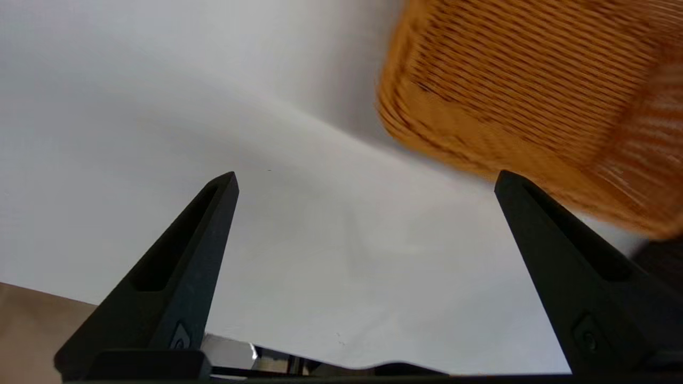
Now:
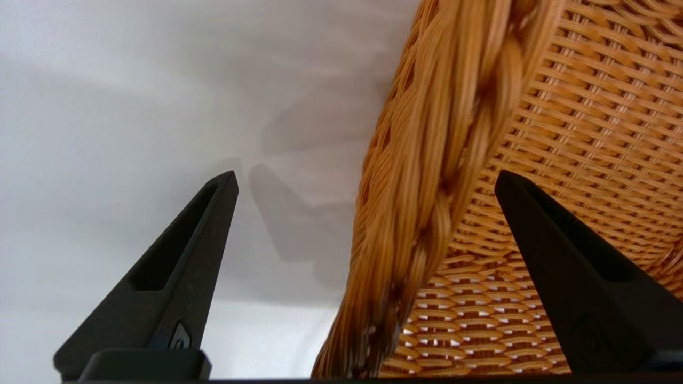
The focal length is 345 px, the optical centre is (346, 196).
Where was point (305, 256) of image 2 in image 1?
[359, 98]
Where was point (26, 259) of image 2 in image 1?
[208, 49]
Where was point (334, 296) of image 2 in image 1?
[371, 140]
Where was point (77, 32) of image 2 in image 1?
out of view
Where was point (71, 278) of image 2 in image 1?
[224, 71]
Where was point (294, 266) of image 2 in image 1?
[351, 104]
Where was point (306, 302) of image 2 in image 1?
[352, 139]
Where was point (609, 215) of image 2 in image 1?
[552, 111]
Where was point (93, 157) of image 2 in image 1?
out of view
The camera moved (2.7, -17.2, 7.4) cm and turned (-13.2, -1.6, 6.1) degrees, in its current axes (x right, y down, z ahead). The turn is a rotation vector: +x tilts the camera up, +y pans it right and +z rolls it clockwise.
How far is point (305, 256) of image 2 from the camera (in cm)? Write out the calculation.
Match in image 1: (359, 98)
Lens distortion: small
Without the rotation = (359, 98) rotated by (13.2, 1.6, -6.1) degrees = (354, 3)
Parallax in y = 3 - 256 = -253 px
Pixels from centre = 3 - 196 = -193 px
Depth = (focal length * move down - pixels from centre * move ahead) / parallax = (345 * (-17.2) - (-193) * 7.4) / (-253) = (-5934 - (-1428.2)) / (-253) = -4505.8 / (-253) = 17.8 cm
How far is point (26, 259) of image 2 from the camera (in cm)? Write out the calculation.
Match in image 1: (208, 49)
Lens distortion: small
Without the rotation = (208, 49) rotated by (13.2, 1.6, -6.1) degrees = (180, -36)
Parallax in y = -36 - 259 = -295 px
Pixels from centre = -36 - 196 = -232 px
Depth = (focal length * move down - pixels from centre * move ahead) / parallax = (345 * (-17.2) - (-232) * 7.4) / (-295) = (-5934 - (-1716.8)) / (-295) = -4217.2 / (-295) = 14.3 cm
